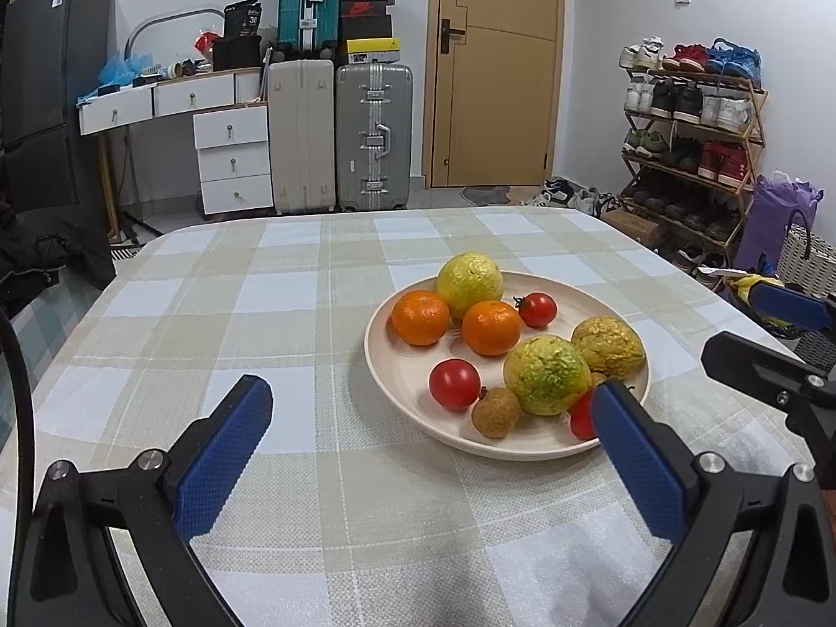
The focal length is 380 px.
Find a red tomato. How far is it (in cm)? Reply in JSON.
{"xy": [455, 384], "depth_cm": 22.3}
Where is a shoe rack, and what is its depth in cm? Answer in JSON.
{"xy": [676, 126], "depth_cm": 145.1}
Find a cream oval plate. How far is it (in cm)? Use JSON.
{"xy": [400, 367], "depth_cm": 27.5}
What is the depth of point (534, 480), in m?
0.195
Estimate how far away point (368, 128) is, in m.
1.764
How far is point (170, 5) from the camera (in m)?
1.457
